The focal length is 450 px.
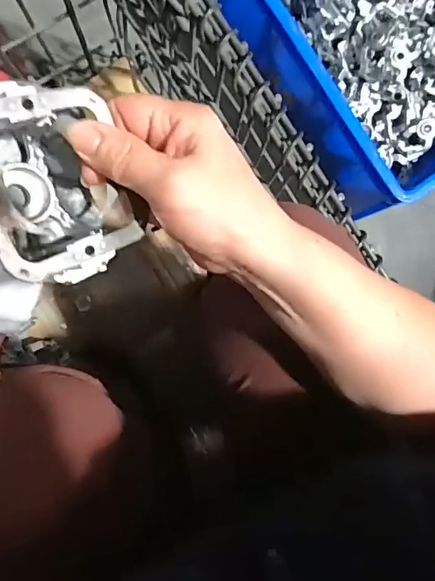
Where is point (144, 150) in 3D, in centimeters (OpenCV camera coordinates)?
(-3.3, -6.5, 20.9)

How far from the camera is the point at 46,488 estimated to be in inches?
12.74

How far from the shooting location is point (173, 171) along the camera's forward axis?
199 millimetres

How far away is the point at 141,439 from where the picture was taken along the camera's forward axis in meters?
0.656

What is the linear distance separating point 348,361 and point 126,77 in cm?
61.1

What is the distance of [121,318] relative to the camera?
0.689 m

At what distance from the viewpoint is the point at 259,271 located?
0.759ft

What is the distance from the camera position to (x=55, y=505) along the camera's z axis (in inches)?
12.73

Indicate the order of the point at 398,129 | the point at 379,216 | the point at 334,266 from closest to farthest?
1. the point at 334,266
2. the point at 398,129
3. the point at 379,216

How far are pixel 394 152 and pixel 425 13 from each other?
28.2 centimetres

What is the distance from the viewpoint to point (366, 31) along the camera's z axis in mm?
619

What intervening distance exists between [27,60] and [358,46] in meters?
0.582

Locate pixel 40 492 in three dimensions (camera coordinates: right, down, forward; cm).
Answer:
(-11.7, 13.4, 32.2)

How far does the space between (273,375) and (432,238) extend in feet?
2.383

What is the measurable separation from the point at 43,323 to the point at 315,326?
21.23 inches

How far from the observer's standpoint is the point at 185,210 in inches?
8.04

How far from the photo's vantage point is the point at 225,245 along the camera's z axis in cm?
21.7

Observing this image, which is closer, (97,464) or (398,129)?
(97,464)

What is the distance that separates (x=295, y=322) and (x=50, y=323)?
52.8 centimetres

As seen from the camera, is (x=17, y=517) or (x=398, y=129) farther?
(x=398, y=129)

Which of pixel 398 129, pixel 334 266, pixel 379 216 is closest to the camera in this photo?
pixel 334 266

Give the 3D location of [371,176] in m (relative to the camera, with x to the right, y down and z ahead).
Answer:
(0.220, -0.162, 0.611)
